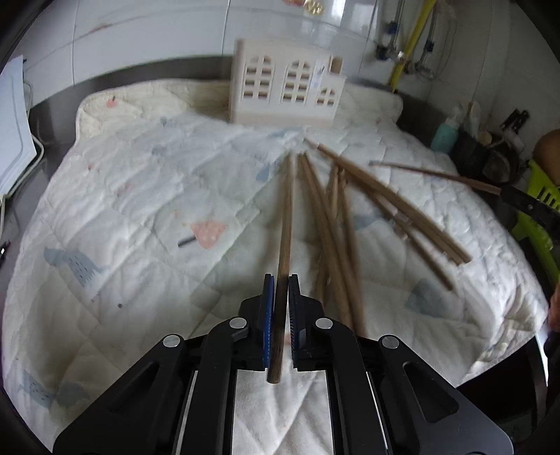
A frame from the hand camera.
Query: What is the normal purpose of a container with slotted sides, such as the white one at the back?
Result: It is normally used for holding or storing items.
Query: What's the camera-distance offset of the point at x=289, y=107 beyond the point at x=108, y=231? Reply in plain English.
Result: The point at x=289, y=107 is farther by 0.173 m.
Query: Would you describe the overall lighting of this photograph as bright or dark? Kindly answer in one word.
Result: Bright
Query: The point at x=413, y=180 is how far from the camera? Reply in plain English.
Result: Approximately 0.287 m.
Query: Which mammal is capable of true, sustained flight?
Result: The bat
Query: How far does the single chopstick at pixel x=286, y=217 lie from the point of view of this shot? Reply in plain English.
Result: Close to 0.174 m.
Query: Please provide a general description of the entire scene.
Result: Several thin wooden sticks lie on a pale, patterned cloth that covers a surface. A white container with rows of slots stands at the far end, in front of a light-coloured wall. Dark gripper fingers extend into the view from the bottom edge.
